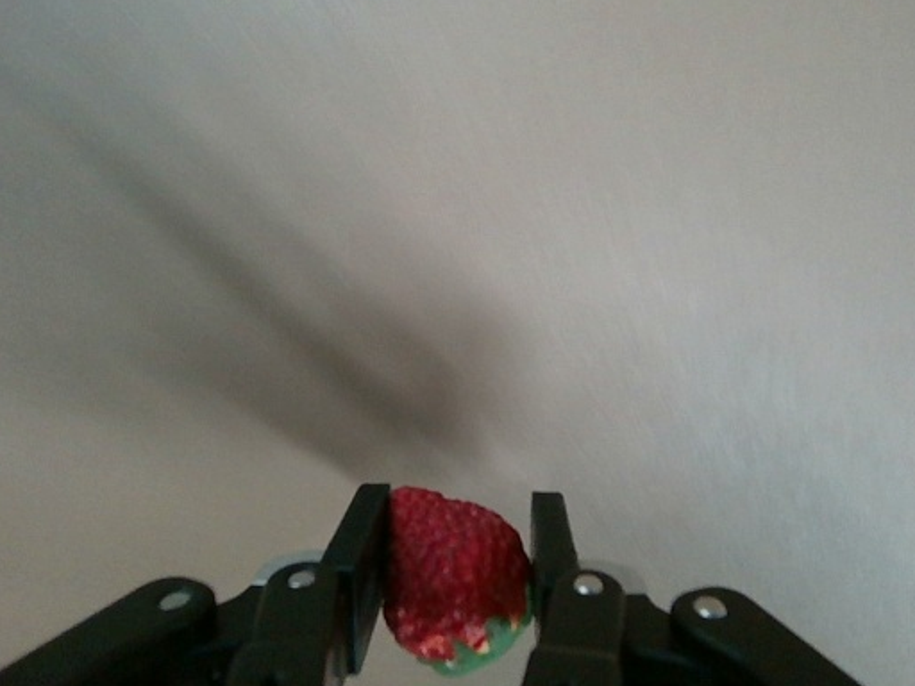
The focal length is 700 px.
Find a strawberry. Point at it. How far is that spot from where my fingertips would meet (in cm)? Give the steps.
Where the fingertips would meet: at (460, 555), depth ≈ 16.4 cm
Strawberry: at (453, 576), depth ≈ 13.3 cm
Ahead = object depth - fingertip depth = 13.3 - 16.4 = -3.1 cm
Right of the fingertips ≈ 0.0 cm
Down from the fingertips ≈ -0.8 cm
Distance = √(ahead² + right² + down²) = √((-3.1)² + 0.0² + (-0.8)²) = 3.2 cm
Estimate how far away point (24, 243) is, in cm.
17.3
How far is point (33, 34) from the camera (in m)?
0.165
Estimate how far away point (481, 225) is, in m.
0.181
